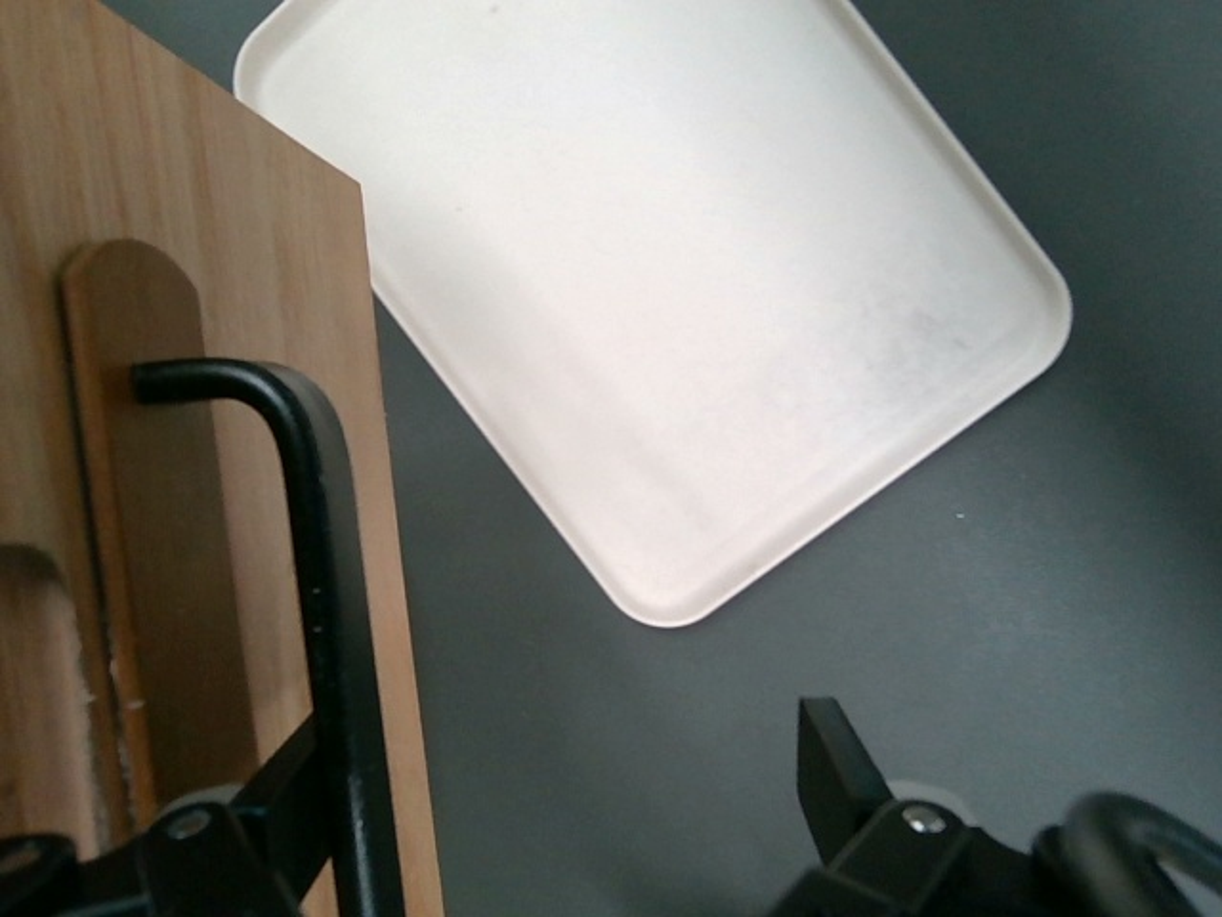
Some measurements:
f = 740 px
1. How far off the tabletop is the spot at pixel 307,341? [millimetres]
194 mm.
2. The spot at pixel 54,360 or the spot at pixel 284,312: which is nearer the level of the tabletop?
The spot at pixel 284,312.
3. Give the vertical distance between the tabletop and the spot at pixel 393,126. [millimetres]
0 mm.
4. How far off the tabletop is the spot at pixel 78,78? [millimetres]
255 mm.
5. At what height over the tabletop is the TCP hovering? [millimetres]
237 mm.
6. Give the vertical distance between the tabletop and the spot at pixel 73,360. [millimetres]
270 mm.
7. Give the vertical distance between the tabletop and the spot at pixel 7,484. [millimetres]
284 mm.
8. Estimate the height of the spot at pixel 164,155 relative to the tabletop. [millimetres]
237 mm.
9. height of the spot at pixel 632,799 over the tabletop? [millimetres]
0 mm.
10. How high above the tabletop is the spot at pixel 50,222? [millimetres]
267 mm.
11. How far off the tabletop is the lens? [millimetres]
384 mm.
